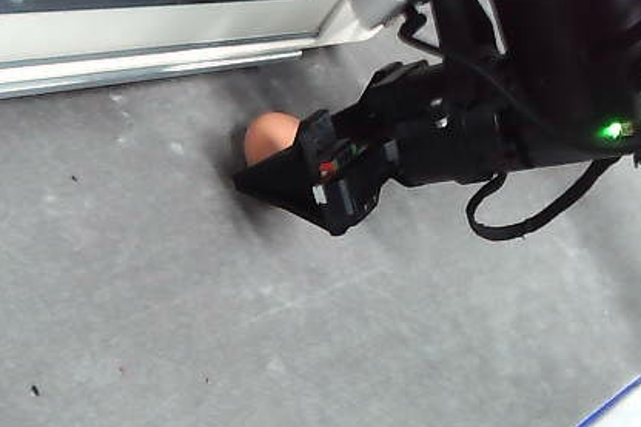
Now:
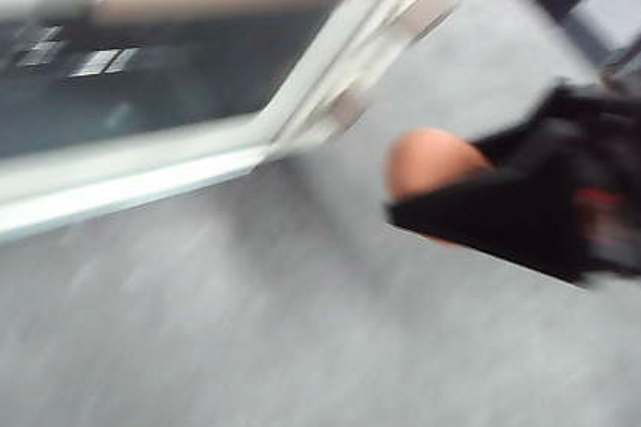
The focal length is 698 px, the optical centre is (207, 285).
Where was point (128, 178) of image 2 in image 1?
[175, 47]
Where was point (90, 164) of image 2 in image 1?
[139, 24]
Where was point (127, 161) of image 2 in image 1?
[175, 27]
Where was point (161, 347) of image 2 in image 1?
[196, 215]
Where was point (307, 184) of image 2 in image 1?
[354, 78]
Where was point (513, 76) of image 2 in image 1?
out of view
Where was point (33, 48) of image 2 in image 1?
out of view
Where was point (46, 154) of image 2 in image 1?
[97, 7]
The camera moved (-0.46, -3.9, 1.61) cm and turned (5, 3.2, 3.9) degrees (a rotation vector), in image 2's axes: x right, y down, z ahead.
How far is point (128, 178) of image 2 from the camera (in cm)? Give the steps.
Match in image 1: (175, 47)
Lens distortion: small
Without the rotation = (175, 47) rotated by (-5, -3.2, -3.9) degrees = (123, 116)
Shift in y = 116 − 178 = -62 px
Pixels from centre = 116 − 285 = -169 px
Depth = (focal length × move down − pixels from centre × move ahead) ÷ shift = (698 × (-3.9) − (-169) × 1.61) ÷ (-62) = (-2722.2 − (-272.09)) ÷ (-62) = -2450.11 ÷ (-62) = 39.5 cm
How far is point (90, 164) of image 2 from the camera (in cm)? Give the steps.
Match in image 1: (139, 24)
Lens distortion: small
Without the rotation = (139, 24) rotated by (-5, -3.2, -3.9) degrees = (87, 96)
Shift in y = 96 − 164 = -68 px
Pixels from centre = 96 − 285 = -189 px
Depth = (focal length × move down − pixels from centre × move ahead) ÷ shift = (698 × (-3.9) − (-189) × 1.61) ÷ (-68) = (-2722.2 − (-304.29)) ÷ (-68) = -2417.91 ÷ (-68) = 35.6 cm
